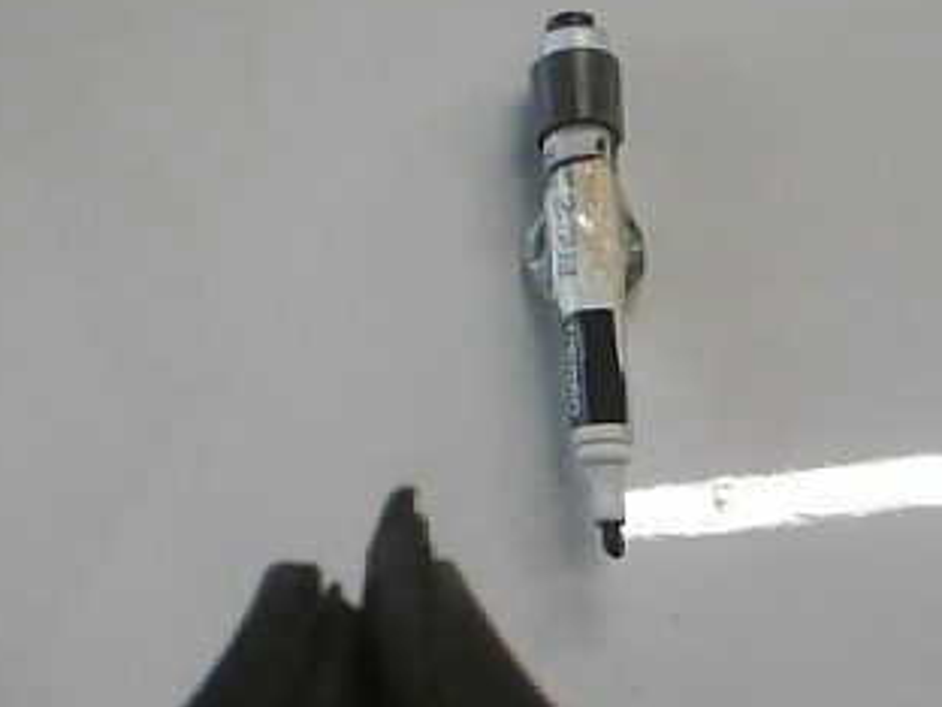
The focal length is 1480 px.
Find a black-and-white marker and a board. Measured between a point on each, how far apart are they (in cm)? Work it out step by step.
Black-and-white marker: at (587, 282), depth ≈ 35.5 cm
Board: at (4, 213), depth ≈ 40.2 cm
Offset in the image plane ≈ 15.3 cm
Depth offset = 40.2 - 35.5 = 4.7 cm
Total distance = √(offset in the image plane² + depth offset²) = √(15.3² + 4.7²) = 16.0 cm
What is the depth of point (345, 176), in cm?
39.5
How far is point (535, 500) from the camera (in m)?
0.372
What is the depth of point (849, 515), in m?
0.364
